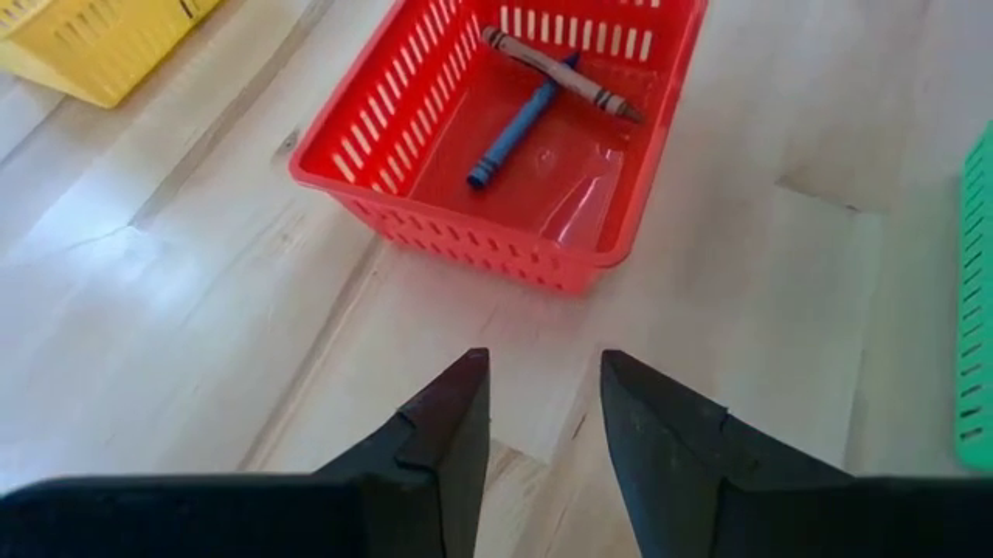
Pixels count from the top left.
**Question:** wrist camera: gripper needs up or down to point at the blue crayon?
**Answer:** up

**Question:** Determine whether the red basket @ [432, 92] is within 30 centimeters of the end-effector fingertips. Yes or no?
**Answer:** yes

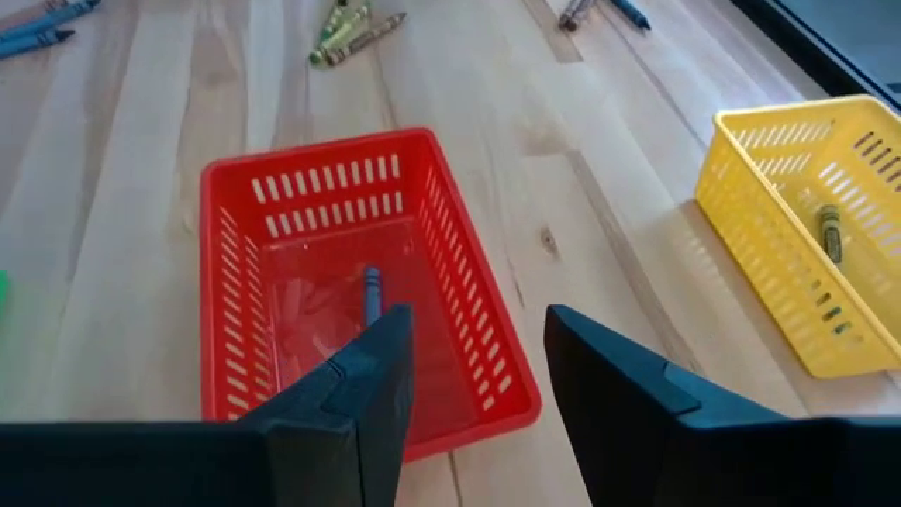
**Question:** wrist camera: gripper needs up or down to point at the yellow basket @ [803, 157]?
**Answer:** up

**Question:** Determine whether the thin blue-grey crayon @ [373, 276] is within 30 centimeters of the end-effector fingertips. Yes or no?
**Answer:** yes

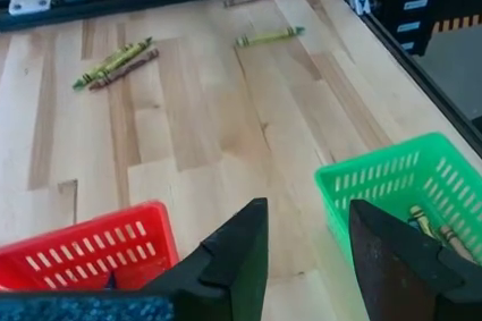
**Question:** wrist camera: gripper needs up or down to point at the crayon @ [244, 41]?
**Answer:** up

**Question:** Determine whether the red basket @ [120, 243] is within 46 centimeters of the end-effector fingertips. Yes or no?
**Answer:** yes

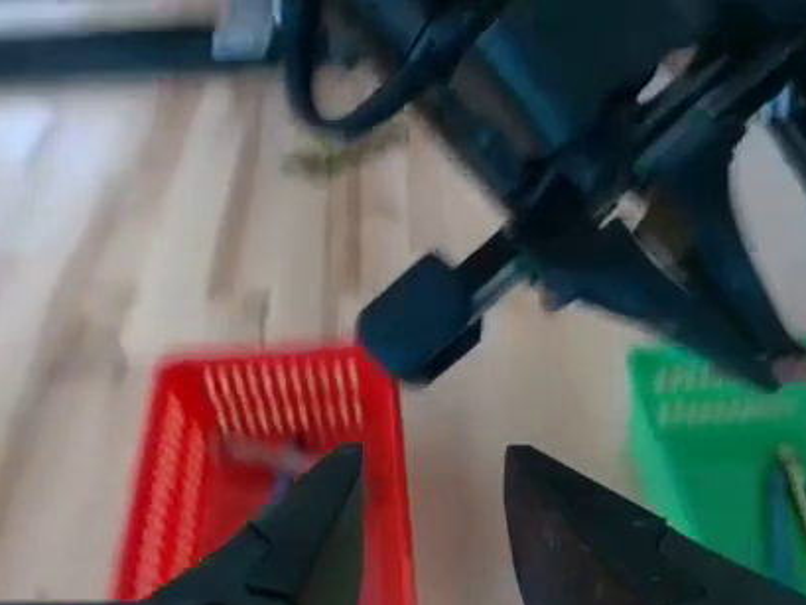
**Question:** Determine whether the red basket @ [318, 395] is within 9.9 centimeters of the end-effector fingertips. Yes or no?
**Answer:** no

